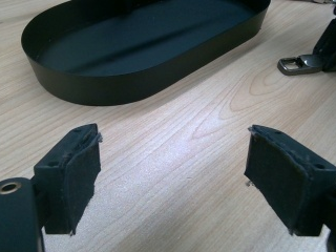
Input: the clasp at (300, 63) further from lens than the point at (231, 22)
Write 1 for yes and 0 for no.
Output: 0
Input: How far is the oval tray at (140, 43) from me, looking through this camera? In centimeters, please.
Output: about 24.9cm
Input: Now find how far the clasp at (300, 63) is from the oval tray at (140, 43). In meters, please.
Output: about 0.164m
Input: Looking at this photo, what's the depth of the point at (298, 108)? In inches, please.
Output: about 7.9in
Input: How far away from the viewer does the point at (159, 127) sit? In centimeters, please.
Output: about 17.6cm
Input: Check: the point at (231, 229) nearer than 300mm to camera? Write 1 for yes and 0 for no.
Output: 1
